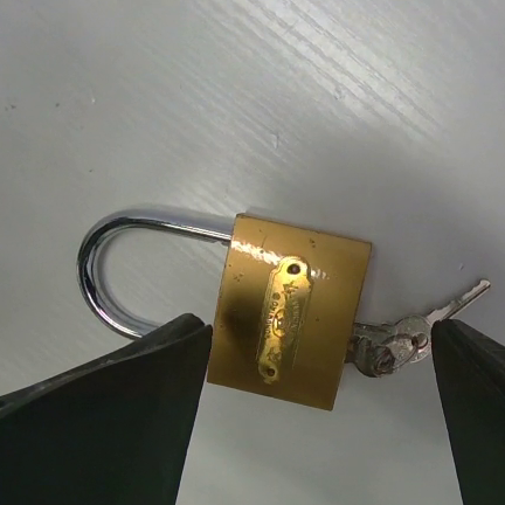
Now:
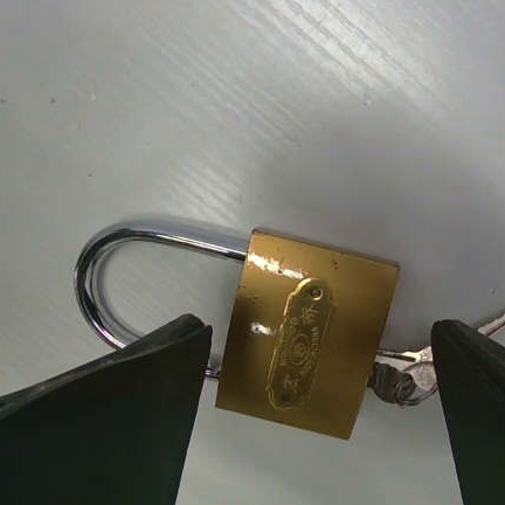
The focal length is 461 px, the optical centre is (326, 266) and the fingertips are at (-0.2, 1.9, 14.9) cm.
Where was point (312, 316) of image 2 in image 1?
[292, 291]
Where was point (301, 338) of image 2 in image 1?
[283, 312]
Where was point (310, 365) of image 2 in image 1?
[292, 337]
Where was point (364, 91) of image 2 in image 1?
[333, 86]
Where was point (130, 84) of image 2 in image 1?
[126, 88]
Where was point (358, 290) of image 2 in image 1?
[334, 266]
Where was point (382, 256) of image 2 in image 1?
[356, 235]
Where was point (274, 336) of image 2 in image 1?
[258, 311]
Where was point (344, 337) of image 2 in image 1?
[322, 310]
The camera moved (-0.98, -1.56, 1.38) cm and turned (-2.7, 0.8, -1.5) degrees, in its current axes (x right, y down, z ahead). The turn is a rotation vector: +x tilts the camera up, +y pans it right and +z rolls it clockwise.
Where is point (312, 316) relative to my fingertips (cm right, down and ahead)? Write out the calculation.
In image 1: (292, 291)
Lens distortion: small
With the camera's turn undone = (292, 291) rotated by (2.7, -0.8, 1.5) degrees = (285, 268)
Shift in y = 268 − 316 = -48 px
Pixels from centre = 268 − 266 = 2 px
Depth = (focal length × move down − pixels from centre × move ahead) ÷ shift = (461 × (-1.56) − 2 × 1.38) ÷ (-48) = (-719.16 − 2.76) ÷ (-48) = -721.92 ÷ (-48) = 15.0 cm
Right of the camera = (x − centre x) × depth ÷ focal length = (312 − 326) × 15.0 ÷ 461 = -0.5 cm
Down from the camera = (y − centre y) × depth ÷ focal length = (316 − 266) × 15.0 ÷ 461 = 1.6 cm
From the fingertips = (right, down, depth) − fingertips = (-0.5, 1.6, 15.0) − (-0.2, 1.9, 14.9) = (-0.3, -0.3, 0.1) cm
Between the fingers? yes
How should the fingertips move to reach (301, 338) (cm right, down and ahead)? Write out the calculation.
In image 1: (283, 312)
Lens distortion: small
With the camera's turn undone = (283, 312) rotated by (2.7, -0.8, 1.5) degrees = (276, 289)
Shift in y = 289 − 338 = -49 px
Pixels from centre = 289 − 266 = 23 px
Depth = (focal length × move down − pixels from centre × move ahead) ÷ shift = (461 × (-1.56) − 23 × 1.38) ÷ (-49) = (-719.16 − 31.74) ÷ (-49) = -750.9 ÷ (-49) = 15.3 cm
Right of the camera = (x − centre x) × depth ÷ focal length = (301 − 326) × 15.3 ÷ 461 = -0.8 cm
Down from the camera = (y − centre y) × depth ÷ focal length = (338 − 266) × 15.3 ÷ 461 = 2.4 cm
From the fingertips = (right, down, depth) − fingertips = (-0.8, 2.4, 15.3) − (-0.2, 1.9, 14.9) = (-0.6, 0.5, 0.4) cm
Between the fingers? yes
